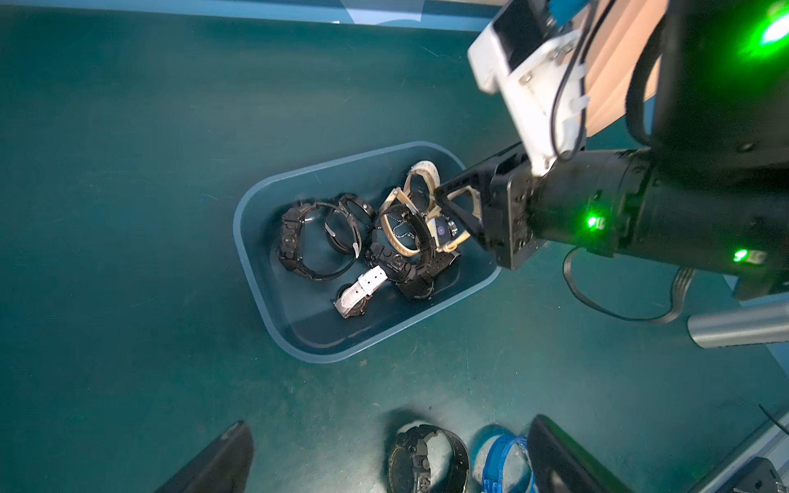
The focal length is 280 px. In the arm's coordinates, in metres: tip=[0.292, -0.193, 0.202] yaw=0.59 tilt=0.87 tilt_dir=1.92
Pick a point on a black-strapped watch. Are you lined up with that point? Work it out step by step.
Black-strapped watch: pixel (409, 464)
Going straight down, the gripper lands at: (337, 389)
Error right in the image ≈ 0.059 m
Error up in the image ≈ -0.054 m
Image right, in the arm's axes = (cos(yaw), sin(yaw)) = (cos(0.59), sin(0.59)) = (0.831, 0.556)
Image up, in the arm's axes = (-sin(yaw), cos(yaw)) = (-0.556, 0.831)
Move = error right * image right + error up * image up = 0.059 * (0.831, 0.556) + (-0.054) * (-0.556, 0.831) = (0.079, -0.012) m
New position = tip + move = (0.292, -0.193) + (0.079, -0.012) = (0.371, -0.205) m
Distance to move = sqrt(0.079^2 + (-0.012)^2) = 0.080 m
Lined up (within 0.02 m)? 0.080 >= 0.02, so no
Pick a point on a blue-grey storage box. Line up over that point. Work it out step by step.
Blue-grey storage box: pixel (305, 325)
Going straight down, the gripper lands at: (337, 389)
Error right in the image ≈ -0.035 m
Error up in the image ≈ 0.054 m
Image right, in the arm's axes = (cos(yaw), sin(yaw)) = (cos(0.59), sin(0.59)) = (0.831, 0.556)
Image up, in the arm's axes = (-sin(yaw), cos(yaw)) = (-0.556, 0.831)
Move = error right * image right + error up * image up = -0.035 * (0.831, 0.556) + 0.054 * (-0.556, 0.831) = (-0.059, 0.025) m
New position = tip + move = (0.292, -0.193) + (-0.059, 0.025) = (0.233, -0.168) m
Distance to move = sqrt((-0.059)^2 + 0.025^2) = 0.064 m
Lined up already (within 0.02 m)? 0.064 >= 0.02, so no
